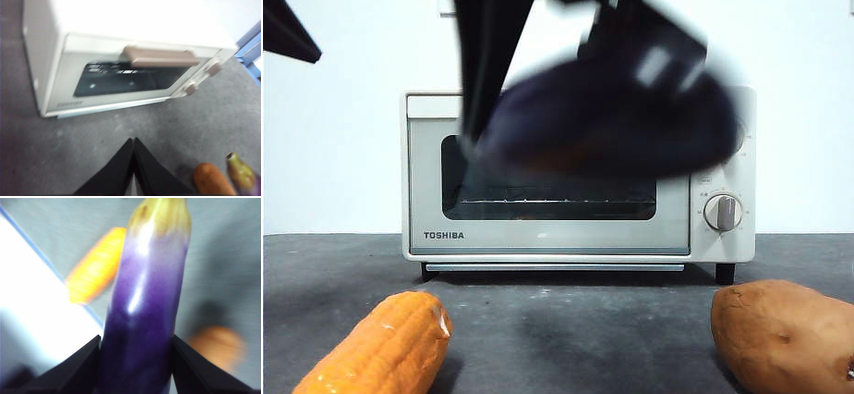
Quick one: the eggplant at (144, 320) nearer the lens than point (37, 369)?
1. No
2. Yes
2
Quick one: point (133, 342) nearer the lens than point (235, 217)?
1. Yes
2. No
1
Quick one: point (228, 282) nearer the lens than point (118, 306)?
1. Yes
2. No
2
Quick one: point (91, 315) nearer the lens than point (103, 349)?
1. No
2. Yes
1
If you stretched a string from point (37, 369) straight to point (133, 342), how long would it be?
1. 0.30 m
2. 0.88 m
3. 0.51 m
1
From the eggplant at (144, 320), how far is point (228, 282)?
1. 0.15 m
2. 0.23 m
3. 0.06 m
4. 0.09 m
2
